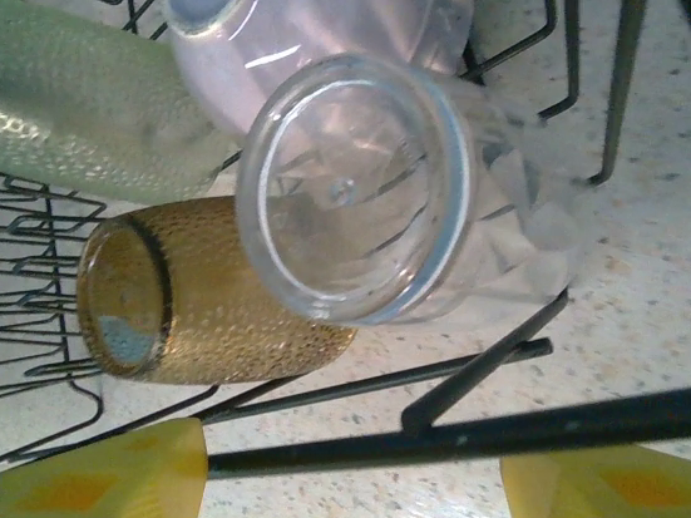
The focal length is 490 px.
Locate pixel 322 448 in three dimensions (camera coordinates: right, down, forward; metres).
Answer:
(-0.004, 0.030, 0.076)

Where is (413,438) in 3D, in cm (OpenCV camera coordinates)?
(0.9, 2.4, 6.7)

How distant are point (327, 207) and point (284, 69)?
6.2 centimetres

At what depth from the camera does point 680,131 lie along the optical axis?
0.148 metres

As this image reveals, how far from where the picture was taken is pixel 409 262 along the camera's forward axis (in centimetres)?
9.2

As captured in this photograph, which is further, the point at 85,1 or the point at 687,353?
the point at 85,1

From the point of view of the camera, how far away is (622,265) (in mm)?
156

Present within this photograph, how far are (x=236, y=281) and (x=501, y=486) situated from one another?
0.121 m

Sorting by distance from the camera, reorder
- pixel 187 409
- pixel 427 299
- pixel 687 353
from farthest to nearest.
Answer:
pixel 187 409, pixel 687 353, pixel 427 299

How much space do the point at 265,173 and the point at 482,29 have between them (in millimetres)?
124

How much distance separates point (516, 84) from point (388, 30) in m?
0.063

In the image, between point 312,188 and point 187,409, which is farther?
point 187,409

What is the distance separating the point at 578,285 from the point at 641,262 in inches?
0.78

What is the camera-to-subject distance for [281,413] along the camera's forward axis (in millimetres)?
247

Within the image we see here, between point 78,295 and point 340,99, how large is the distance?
110mm

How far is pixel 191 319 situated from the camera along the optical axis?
5.37 inches

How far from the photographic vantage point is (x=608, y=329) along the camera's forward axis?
0.158m

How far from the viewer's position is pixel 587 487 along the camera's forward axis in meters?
0.064

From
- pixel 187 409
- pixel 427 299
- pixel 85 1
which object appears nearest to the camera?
pixel 427 299

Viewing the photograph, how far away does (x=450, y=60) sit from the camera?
15.7 centimetres

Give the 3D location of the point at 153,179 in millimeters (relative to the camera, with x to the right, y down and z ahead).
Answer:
(-87, -36, 222)

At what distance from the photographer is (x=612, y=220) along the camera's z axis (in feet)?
0.519
